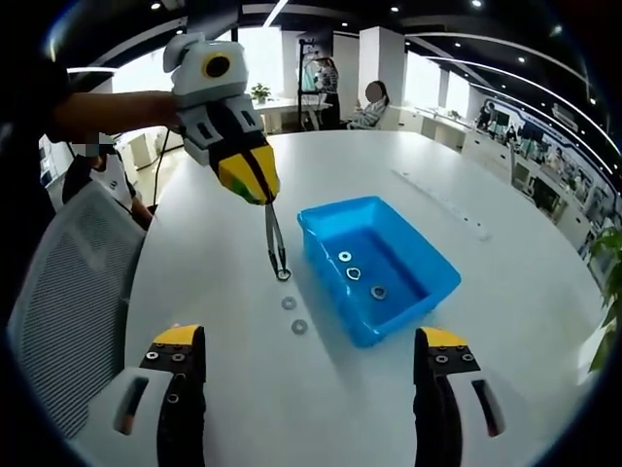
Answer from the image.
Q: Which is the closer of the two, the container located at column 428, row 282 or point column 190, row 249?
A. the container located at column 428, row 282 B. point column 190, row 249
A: A
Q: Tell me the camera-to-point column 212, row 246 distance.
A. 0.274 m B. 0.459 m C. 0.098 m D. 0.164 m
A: A
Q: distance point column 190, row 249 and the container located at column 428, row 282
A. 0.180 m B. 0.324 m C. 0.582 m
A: B
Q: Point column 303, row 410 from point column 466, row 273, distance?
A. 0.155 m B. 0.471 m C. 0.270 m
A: C
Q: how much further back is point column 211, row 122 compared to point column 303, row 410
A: 0.022 m
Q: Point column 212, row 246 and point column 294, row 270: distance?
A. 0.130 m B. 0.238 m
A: A
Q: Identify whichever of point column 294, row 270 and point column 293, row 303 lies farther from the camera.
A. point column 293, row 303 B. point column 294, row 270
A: B
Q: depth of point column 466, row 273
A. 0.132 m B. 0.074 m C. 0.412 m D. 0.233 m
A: D
